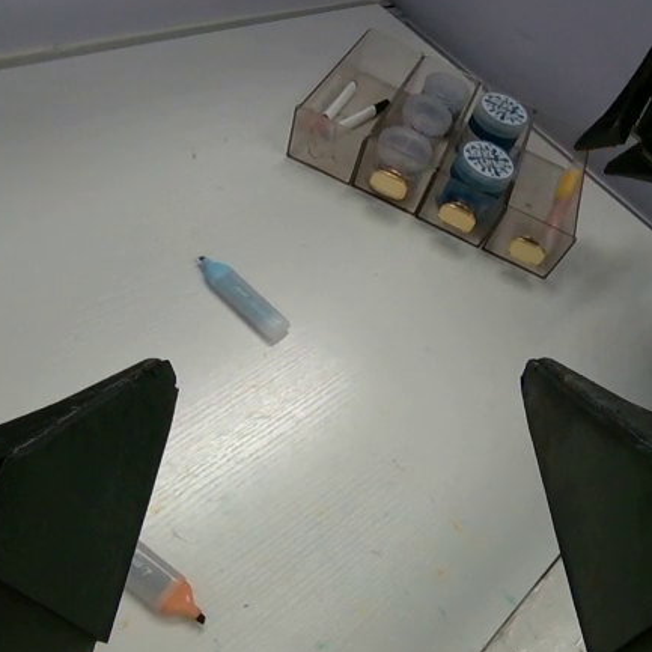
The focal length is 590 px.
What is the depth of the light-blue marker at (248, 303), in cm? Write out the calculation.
Physical size ≈ 10.3 cm
Opposite edges: (199, 258), (283, 336)
Size in the image = √((283 − 199)² + (336 − 258)²) = 115 px
Depth = focal length × physical size ÷ size in the image = 590 × 10.3 ÷ 115 = 52.8 cm
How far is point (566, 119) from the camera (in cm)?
85.1
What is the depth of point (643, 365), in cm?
61.5
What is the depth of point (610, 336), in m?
0.627
